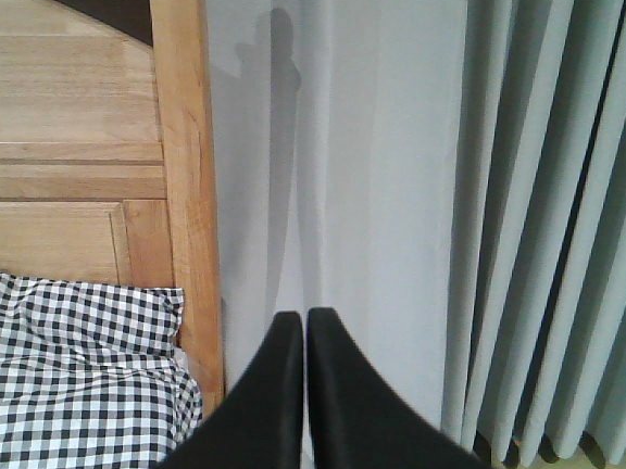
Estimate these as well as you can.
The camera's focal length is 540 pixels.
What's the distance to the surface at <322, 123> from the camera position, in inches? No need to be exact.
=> ~31 inches
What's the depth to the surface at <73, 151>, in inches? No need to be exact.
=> ~29 inches
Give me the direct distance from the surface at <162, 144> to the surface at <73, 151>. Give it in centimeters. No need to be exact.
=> ~12 centimeters
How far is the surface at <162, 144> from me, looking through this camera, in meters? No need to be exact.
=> ~0.74 meters
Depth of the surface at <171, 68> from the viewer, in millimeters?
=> ~686 millimeters
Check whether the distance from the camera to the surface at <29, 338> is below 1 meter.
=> Yes
